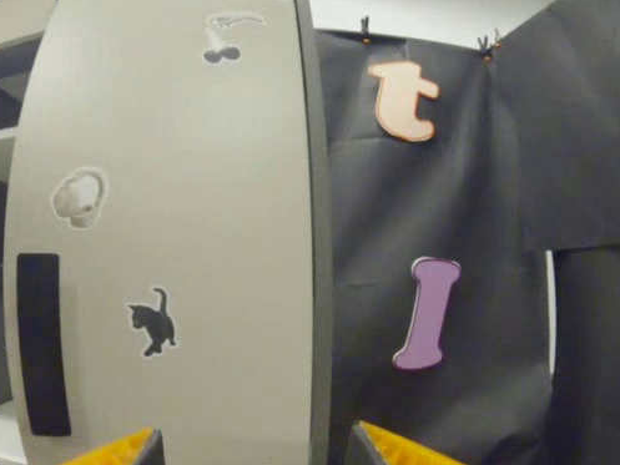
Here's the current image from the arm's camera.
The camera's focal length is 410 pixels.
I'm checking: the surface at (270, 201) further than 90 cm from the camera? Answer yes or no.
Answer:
No
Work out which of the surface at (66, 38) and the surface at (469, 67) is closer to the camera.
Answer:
The surface at (66, 38), by the look of it.
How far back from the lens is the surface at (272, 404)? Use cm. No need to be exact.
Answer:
Around 33 cm.
